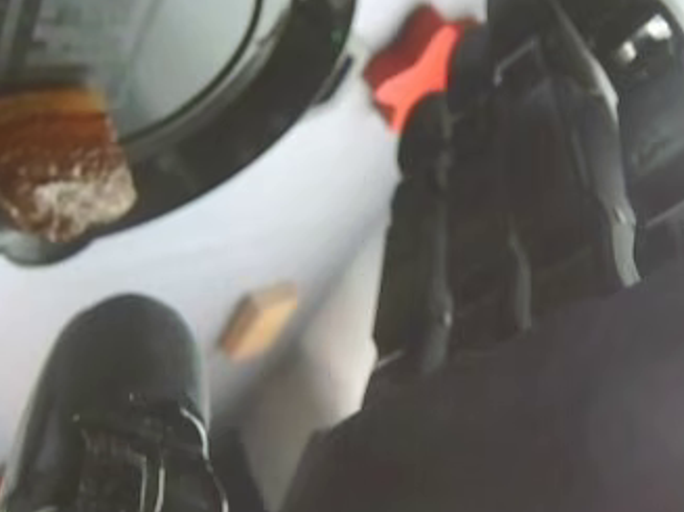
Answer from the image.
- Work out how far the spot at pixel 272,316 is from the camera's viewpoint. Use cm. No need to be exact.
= 42
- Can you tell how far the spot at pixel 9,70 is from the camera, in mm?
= 188
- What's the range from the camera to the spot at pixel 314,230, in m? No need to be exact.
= 0.36
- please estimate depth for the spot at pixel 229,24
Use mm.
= 210
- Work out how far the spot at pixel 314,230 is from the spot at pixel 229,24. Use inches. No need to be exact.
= 6
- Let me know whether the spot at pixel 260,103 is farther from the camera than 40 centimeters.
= No.
